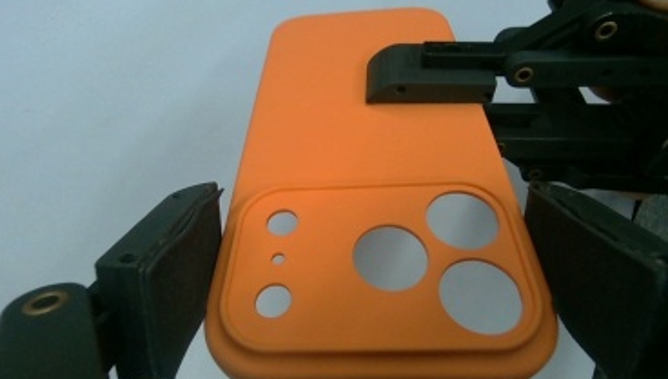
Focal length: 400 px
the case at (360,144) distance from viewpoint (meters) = 0.10
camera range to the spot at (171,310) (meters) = 0.07
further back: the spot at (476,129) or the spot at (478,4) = spot at (478,4)
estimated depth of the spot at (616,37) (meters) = 0.11
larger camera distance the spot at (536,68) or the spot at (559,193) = spot at (536,68)
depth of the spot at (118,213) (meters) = 0.23
